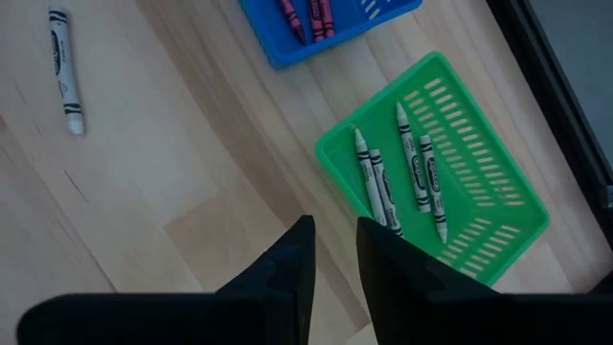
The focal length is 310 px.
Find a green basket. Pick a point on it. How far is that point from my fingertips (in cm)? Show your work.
Where the fingertips would meet: at (338, 228), depth ≈ 10.9 cm
Green basket: at (479, 192), depth ≈ 25.8 cm
Forward = object depth - fingertip depth = 25.8 - 10.9 = 14.9 cm
Right of the fingertips ≈ 13.1 cm
Down from the fingertips ≈ -0.4 cm
Total distance = √(forward² + right² + down²) = √(14.9² + 13.1² + (-0.4)²) = 19.8 cm
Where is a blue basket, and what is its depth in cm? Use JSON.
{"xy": [287, 43], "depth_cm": 24.0}
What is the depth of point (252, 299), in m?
0.035
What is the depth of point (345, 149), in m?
0.247
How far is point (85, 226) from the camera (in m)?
0.207
